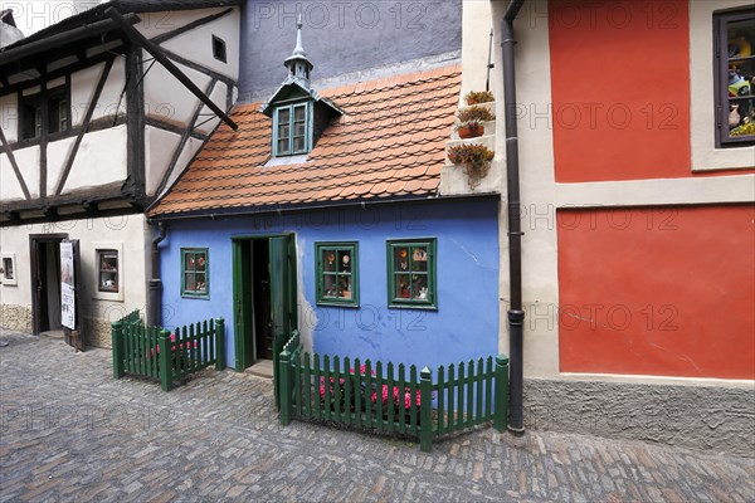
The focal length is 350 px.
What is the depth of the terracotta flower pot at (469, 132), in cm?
466.4
